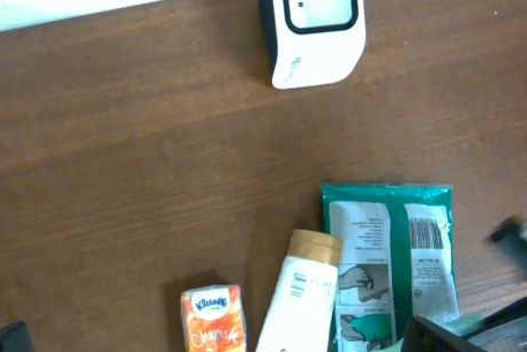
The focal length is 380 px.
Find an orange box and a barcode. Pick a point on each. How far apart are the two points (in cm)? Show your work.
Orange box: at (212, 315), depth: about 33.6 cm
Barcode: at (424, 232), depth: about 37.6 cm
Offset in the image plane: about 22.5 cm
Depth offset = 37.6 - 33.6 = 4.0 cm
Total distance = sqrt(offset in the image plane^2 + depth offset^2) = sqrt(22.5^2 + 4.0^2) = 22.9 cm
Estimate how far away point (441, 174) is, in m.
0.410
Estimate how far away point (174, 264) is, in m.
0.367
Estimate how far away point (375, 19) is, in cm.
44.0
